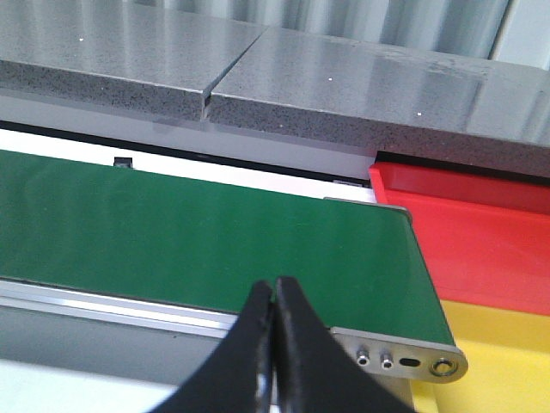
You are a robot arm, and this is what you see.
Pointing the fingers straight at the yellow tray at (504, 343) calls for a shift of 180mm to the right and 157mm down.
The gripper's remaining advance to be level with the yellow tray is 179mm.
